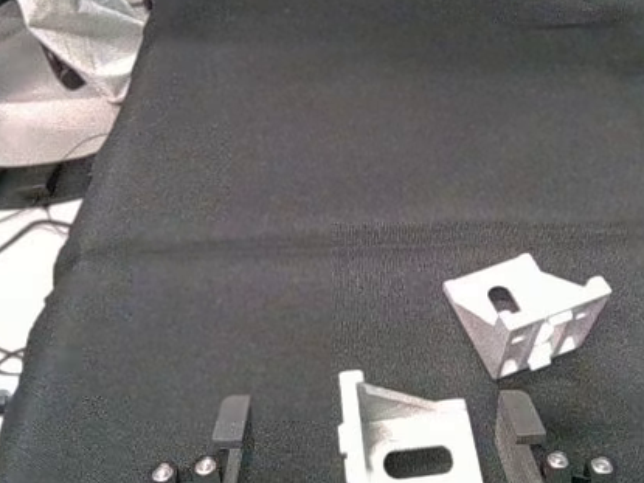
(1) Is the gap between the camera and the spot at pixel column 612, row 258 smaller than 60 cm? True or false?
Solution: True
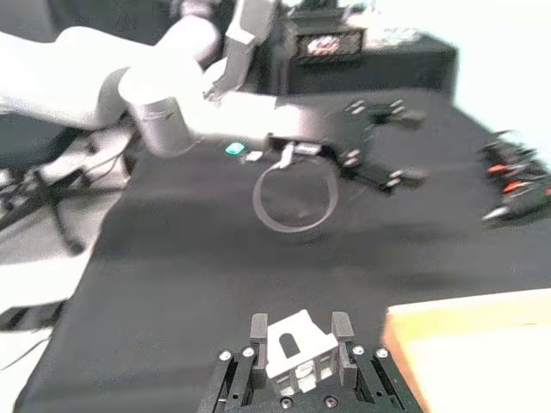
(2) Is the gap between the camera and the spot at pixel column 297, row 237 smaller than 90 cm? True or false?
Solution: True
